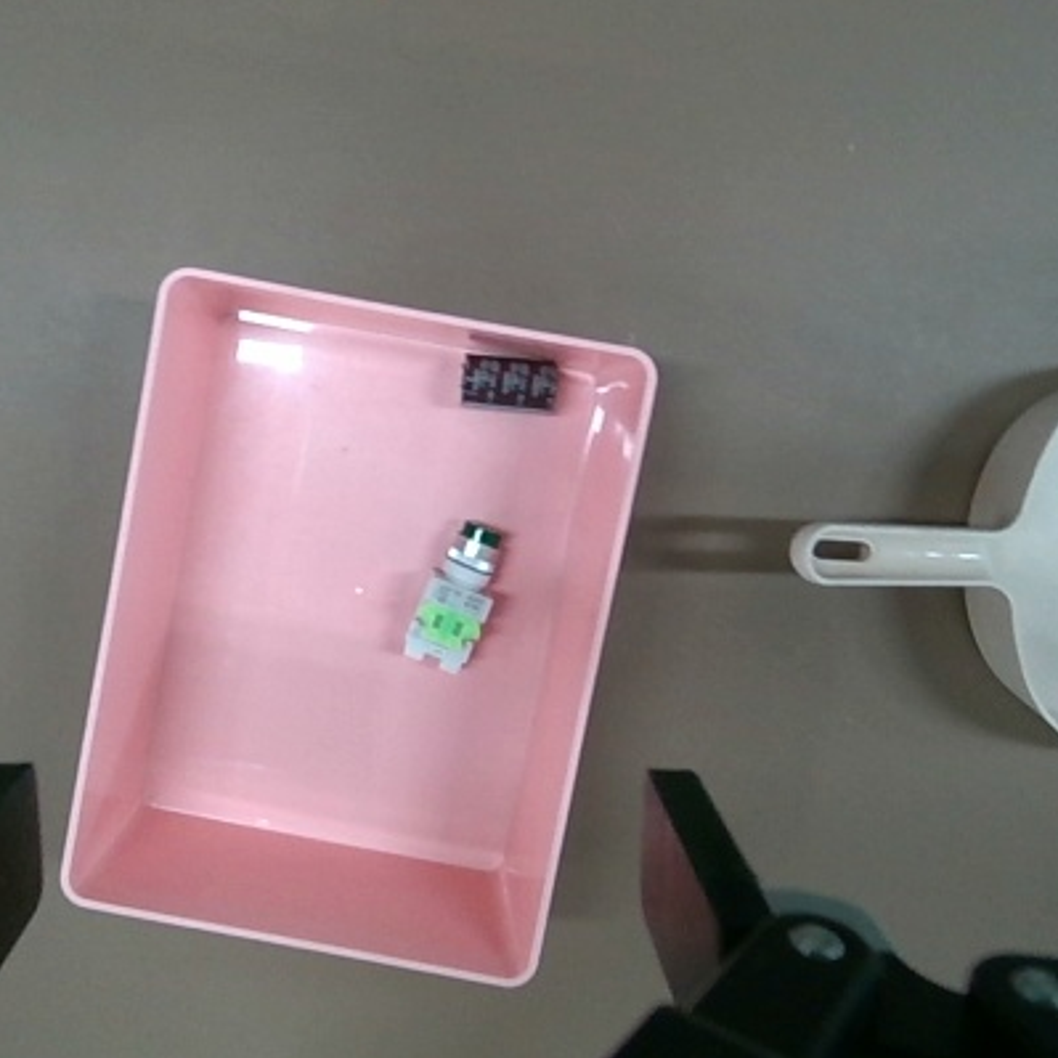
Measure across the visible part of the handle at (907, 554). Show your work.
True size: about 10.3 cm
Opposite edges: (791, 554), (990, 554)
Size in the image = 990 - 791 = 199 px
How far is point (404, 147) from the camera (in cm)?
58.9
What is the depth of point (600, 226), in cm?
59.0
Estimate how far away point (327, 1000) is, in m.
0.611
